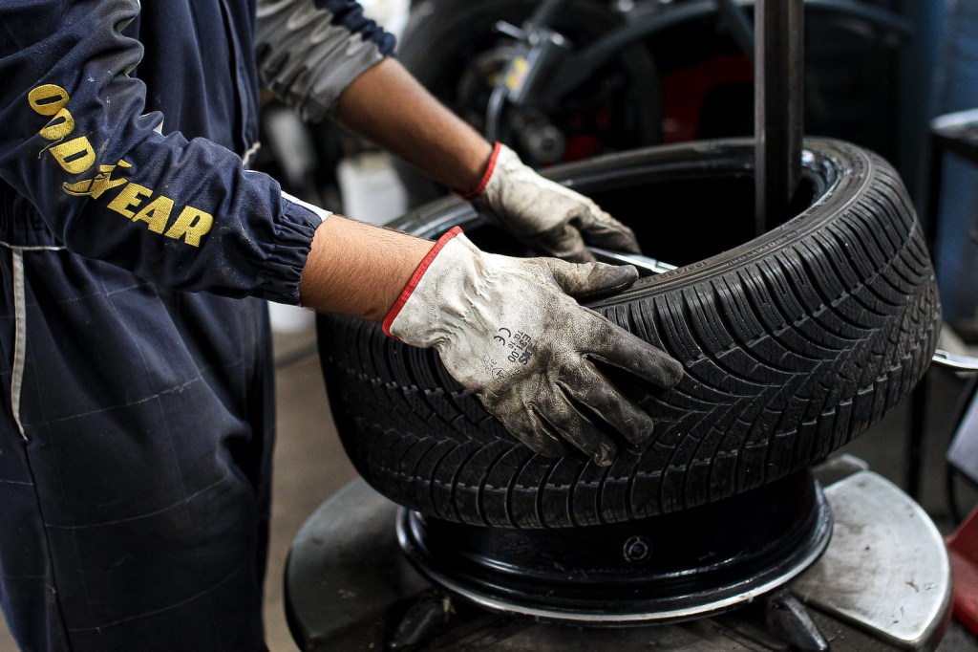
Determine the distance from the spot at pixel 619,479 to the black tire at 719,315. In centimeters, please. A rough figure will do. Don't use digits.
Seventeen centimetres

How far is the grey work glove at 531,343 from me, looking through this camera? In centimeters, please. A rough figure will do. Don't use digits.
One hundred twenty-one centimetres

Taking 200 centimetres as the threshold, is the black tire at 719,315 beyond it from the camera? Reply YES or NO.
NO

